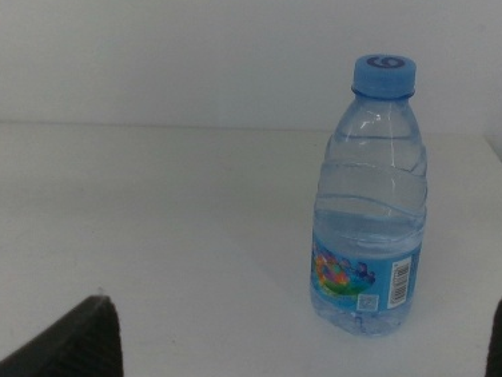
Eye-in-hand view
Question: Determine if the end effector, advanced 0.4m along its pointing direction, would still be short of the bottle. Format: JSON
Answer: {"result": false}

Question: From the wrist camera view, is the bottle on the gripper's left side? Format: JSON
Answer: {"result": false}

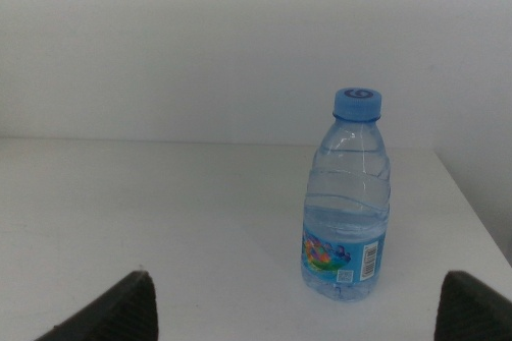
Question: Determine if the end effector, advanced 0.3m along its pointing direction, would still be short of the bottle. Format: JSON
Answer: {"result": false}

Question: From the wrist camera view, is the bottle on the gripper's left side? Format: JSON
Answer: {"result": false}

